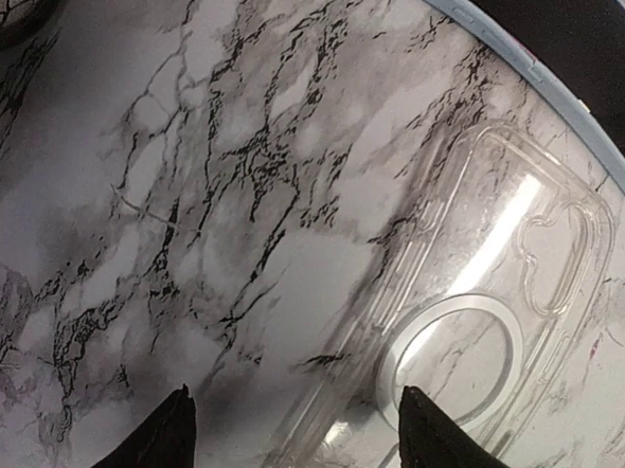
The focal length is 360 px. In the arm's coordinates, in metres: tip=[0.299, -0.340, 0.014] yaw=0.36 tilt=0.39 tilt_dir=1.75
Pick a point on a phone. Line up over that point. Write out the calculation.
Phone: pixel (548, 17)
Spot straight below the gripper: (294, 395)
Error right in the picture ≈ 0.090 m
Error up in the picture ≈ 0.123 m
Picture right, in the arm's axes = (cos(yaw), sin(yaw)) = (cos(0.36), sin(0.36)) = (0.936, 0.352)
Picture up, in the arm's axes = (-sin(yaw), cos(yaw)) = (-0.352, 0.936)
Move = error right × picture right + error up × picture up = 0.090 × (0.936, 0.352) + 0.123 × (-0.352, 0.936) = (0.041, 0.147) m
Goal = tip + move = (0.299, -0.340) + (0.041, 0.147) = (0.340, -0.193) m
Distance to move = √(0.041² + 0.147²) = 0.153 m
Lined up before moving (within 0.02 m)? 0.153 ≥ 0.02, so no
